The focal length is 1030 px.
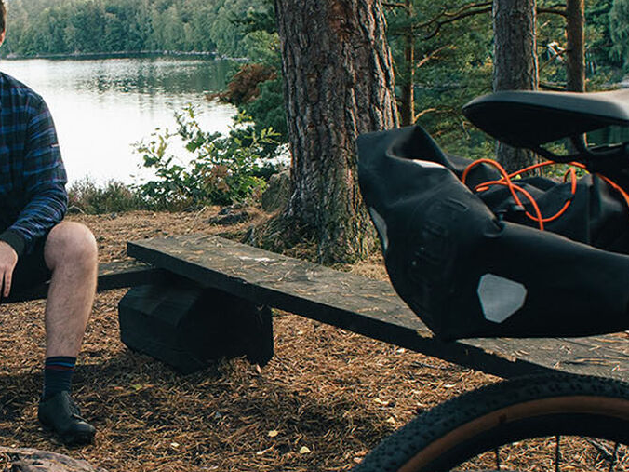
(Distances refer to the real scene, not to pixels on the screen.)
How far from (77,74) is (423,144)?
5932 cm

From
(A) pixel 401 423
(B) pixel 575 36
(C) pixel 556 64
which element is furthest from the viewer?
(C) pixel 556 64

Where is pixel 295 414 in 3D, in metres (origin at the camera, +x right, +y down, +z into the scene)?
(-0.07, 0.62, 3.63)

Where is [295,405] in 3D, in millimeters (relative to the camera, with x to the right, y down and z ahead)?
(-74, 603, 3714)

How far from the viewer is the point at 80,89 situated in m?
43.1

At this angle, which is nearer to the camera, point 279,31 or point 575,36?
point 279,31

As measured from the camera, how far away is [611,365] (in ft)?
8.87

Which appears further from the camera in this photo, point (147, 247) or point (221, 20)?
point (221, 20)

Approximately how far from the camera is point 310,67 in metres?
4.94

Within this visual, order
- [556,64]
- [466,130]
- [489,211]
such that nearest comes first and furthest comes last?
[489,211], [466,130], [556,64]

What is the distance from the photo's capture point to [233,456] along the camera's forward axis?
329 cm

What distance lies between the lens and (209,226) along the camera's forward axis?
7.29 m

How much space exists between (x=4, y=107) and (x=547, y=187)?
2.45 meters

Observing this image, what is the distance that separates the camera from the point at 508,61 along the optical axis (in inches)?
415

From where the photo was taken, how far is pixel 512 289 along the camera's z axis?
1.21 m

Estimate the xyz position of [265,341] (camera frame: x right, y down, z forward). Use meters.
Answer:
(-0.20, 0.42, 4.12)

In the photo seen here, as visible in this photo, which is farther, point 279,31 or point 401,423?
point 279,31

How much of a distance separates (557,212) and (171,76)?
51023mm

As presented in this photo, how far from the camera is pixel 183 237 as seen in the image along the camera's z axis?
14.7 ft

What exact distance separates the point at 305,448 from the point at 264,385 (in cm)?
59

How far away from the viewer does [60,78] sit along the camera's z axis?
5614 centimetres

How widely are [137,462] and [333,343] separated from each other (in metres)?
1.40

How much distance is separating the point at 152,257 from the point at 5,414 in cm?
89
